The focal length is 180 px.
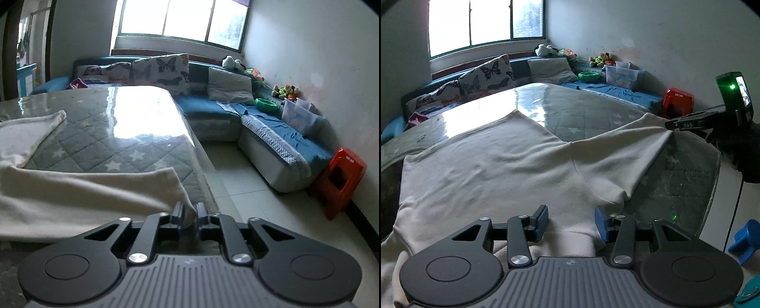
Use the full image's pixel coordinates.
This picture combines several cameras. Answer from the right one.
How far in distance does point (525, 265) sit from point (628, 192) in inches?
6.08

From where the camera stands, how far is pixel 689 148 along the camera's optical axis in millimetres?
284

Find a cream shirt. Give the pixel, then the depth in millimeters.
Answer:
[487,166], 228 millimeters

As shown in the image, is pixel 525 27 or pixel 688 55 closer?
pixel 688 55

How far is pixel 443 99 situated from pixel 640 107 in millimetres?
1780

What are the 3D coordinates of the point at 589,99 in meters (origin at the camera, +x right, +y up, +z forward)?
(0.052, 0.187, 0.469)

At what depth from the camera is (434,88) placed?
1.217m

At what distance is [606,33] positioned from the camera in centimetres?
175.9

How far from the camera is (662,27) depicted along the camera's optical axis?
1260 millimetres

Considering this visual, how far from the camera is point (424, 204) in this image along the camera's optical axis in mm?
167

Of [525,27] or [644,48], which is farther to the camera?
[525,27]

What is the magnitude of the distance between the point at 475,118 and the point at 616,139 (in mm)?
342

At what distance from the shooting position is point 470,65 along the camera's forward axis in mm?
1673

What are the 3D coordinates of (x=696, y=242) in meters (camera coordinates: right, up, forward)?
(0.058, -0.035, 0.061)

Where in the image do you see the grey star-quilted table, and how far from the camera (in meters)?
[594, 116], 0.372 meters

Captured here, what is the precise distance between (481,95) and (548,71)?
873 millimetres

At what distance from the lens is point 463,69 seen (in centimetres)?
161.6

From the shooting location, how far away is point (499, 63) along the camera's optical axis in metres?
1.519

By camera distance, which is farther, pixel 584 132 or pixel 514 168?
pixel 584 132
